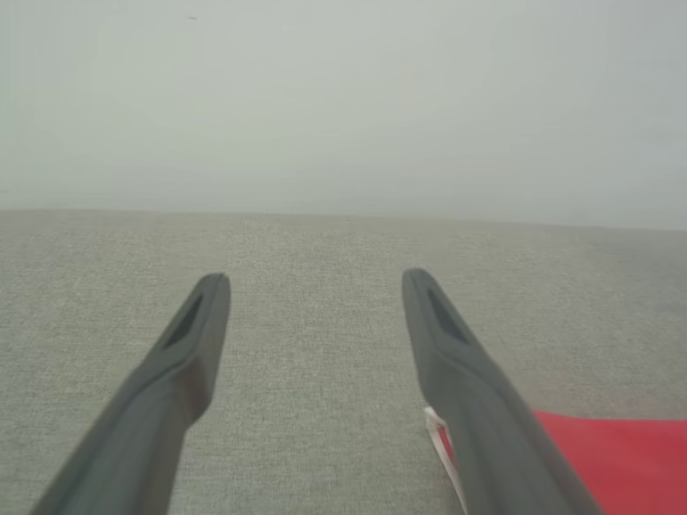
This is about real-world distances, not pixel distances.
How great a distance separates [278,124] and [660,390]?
0.490 metres

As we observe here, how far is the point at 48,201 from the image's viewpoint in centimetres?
60.7

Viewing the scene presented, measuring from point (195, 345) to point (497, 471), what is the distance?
54 mm

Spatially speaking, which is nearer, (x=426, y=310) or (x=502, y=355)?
(x=426, y=310)

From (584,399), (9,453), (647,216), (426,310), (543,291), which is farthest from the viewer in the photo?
(647,216)

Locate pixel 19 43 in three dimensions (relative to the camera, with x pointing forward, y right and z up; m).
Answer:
(0.493, -0.382, 0.253)

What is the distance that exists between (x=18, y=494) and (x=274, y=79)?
488mm

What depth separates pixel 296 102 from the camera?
56.2 centimetres

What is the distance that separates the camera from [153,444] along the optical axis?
0.065 metres

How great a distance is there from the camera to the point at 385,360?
280 millimetres

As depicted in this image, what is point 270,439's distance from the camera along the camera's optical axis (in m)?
0.228

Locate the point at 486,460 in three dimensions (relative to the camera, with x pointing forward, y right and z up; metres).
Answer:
(0.064, 0.021, -0.030)

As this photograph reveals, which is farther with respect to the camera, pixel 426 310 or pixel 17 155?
pixel 17 155

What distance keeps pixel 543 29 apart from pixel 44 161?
67.3cm

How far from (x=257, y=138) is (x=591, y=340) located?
45.4 cm

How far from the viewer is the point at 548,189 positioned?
67.0 cm

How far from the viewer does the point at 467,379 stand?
75 mm

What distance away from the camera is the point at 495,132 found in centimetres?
61.1

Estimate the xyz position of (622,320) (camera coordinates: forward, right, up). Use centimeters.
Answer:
(33.8, 21.5, -4.8)

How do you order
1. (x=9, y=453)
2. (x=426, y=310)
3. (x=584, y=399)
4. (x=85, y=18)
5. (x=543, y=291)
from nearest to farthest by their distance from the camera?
1. (x=426, y=310)
2. (x=9, y=453)
3. (x=584, y=399)
4. (x=543, y=291)
5. (x=85, y=18)

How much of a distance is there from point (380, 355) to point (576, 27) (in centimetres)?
51.8

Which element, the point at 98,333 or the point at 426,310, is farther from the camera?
the point at 98,333

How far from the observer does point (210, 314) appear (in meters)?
0.088
